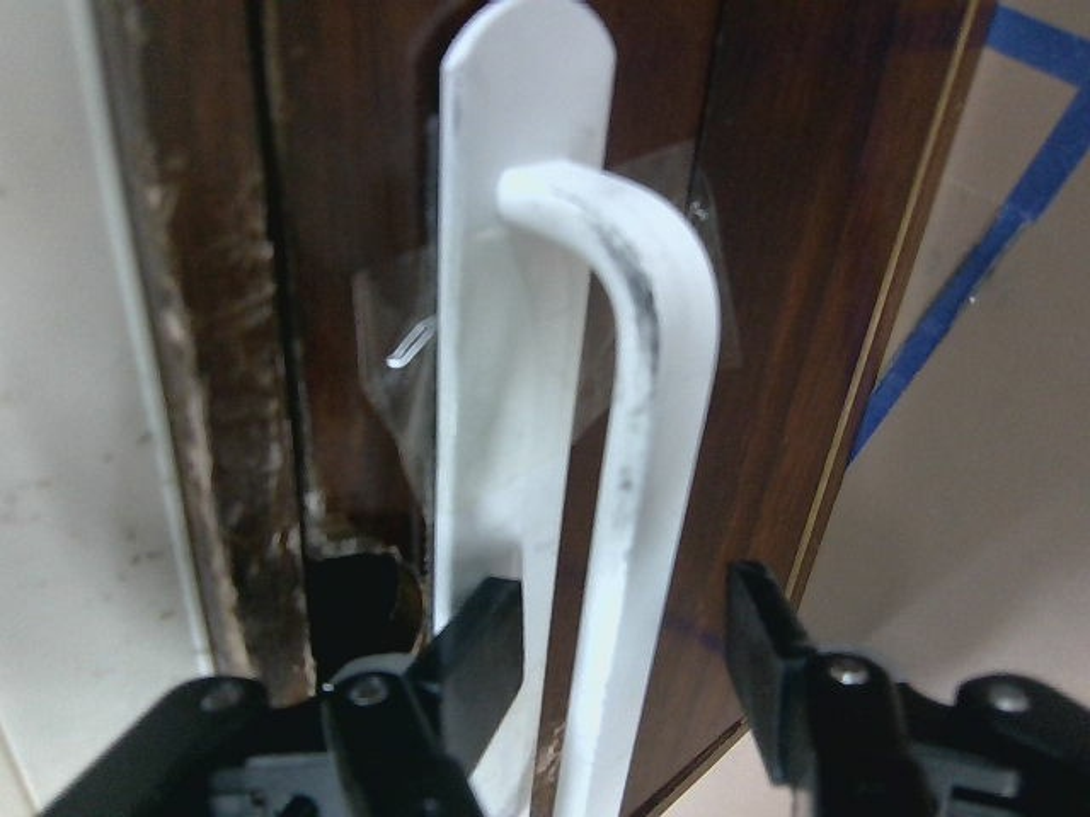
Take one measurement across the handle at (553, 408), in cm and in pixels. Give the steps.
Real size: about 4.0 cm
Edge pixels: (438, 407), (704, 410)
Size in pixels = sqrt((704 - 438)^2 + (410 - 407)^2) = 266 px
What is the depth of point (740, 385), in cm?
19.3
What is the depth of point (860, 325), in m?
0.23
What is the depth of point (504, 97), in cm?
10.2
